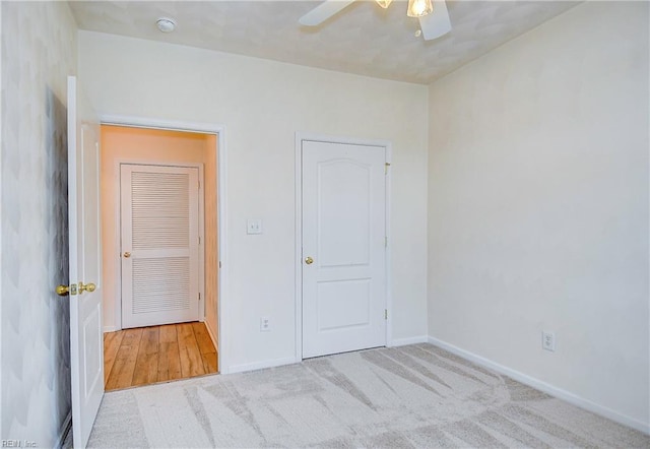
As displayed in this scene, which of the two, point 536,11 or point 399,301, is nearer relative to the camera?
point 536,11

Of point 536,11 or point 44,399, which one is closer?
point 44,399

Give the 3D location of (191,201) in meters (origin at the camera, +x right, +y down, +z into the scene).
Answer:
(-1.68, -0.29, 4.69)

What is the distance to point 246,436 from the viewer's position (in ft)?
6.98

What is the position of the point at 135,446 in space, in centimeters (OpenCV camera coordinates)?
(-104, 121, 204)

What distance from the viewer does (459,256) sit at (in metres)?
3.42

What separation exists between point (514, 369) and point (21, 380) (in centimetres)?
306

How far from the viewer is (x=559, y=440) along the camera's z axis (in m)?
2.06

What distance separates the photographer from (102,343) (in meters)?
2.60

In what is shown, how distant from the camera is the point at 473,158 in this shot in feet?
10.6

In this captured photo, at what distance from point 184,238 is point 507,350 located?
3.72m

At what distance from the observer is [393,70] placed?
3381mm

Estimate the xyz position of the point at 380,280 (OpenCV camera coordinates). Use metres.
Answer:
(0.54, 0.55, 3.64)

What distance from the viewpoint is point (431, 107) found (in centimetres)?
375

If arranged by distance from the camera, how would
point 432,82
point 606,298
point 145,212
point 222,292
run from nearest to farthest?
point 606,298
point 222,292
point 432,82
point 145,212

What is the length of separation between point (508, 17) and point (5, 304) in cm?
316

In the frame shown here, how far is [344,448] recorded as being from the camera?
2.01m

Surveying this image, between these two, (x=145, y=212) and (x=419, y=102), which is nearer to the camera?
(x=419, y=102)

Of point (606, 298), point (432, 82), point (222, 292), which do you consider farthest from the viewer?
point (432, 82)

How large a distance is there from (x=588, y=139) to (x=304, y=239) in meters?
2.19

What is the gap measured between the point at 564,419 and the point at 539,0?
2593 mm

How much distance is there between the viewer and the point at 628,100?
216cm

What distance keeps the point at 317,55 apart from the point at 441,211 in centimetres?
183
